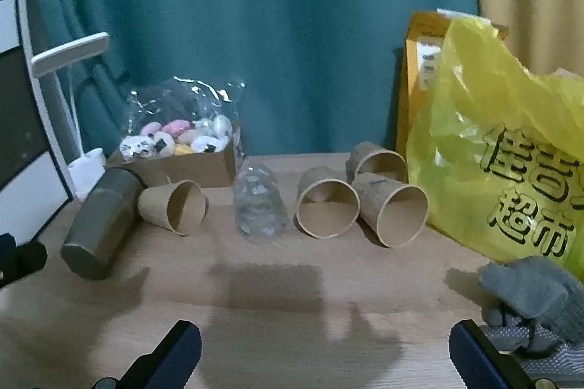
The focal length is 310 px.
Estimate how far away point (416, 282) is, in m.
0.302
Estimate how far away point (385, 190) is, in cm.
31.7
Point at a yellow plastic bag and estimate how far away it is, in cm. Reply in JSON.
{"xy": [527, 164], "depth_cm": 27.7}
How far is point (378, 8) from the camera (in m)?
0.362
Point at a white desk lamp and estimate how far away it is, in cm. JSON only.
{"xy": [87, 168], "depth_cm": 47.4}
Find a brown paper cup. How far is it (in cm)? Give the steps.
Location: (396, 219)
Endpoints: (378, 238), (395, 180)
Size in the image = √((395 - 378)² + (238 - 180)²) = 60 px
Physical size ≈ 6.8 cm
Distance = focal length · physical size / size in the image = 310 · 6.8 / 60 = 35.1 cm
